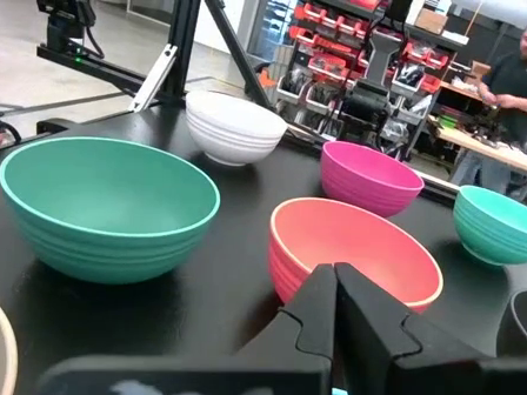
If this photo were flipped top-to-bottom, on which side of centre would the green bowl at column 114, row 203 be: left or right?

left

Seen through the back of a slide of this image, which side holds the green bowl at column 114, row 203, left or right?

right

